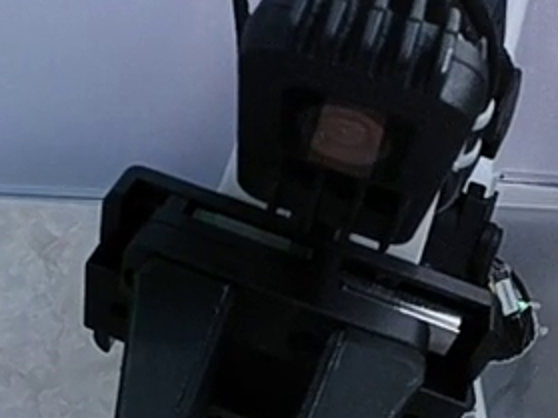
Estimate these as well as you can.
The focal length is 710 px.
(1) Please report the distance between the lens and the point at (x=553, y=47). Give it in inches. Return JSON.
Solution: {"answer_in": 26.1}
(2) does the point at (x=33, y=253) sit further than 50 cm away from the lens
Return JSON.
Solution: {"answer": true}
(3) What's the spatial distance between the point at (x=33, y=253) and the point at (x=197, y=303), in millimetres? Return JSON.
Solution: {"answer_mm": 529}
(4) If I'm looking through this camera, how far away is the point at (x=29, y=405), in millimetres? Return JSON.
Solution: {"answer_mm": 497}
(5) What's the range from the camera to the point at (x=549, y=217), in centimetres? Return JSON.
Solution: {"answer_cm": 70.5}
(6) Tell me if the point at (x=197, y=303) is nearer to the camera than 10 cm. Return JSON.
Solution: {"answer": false}
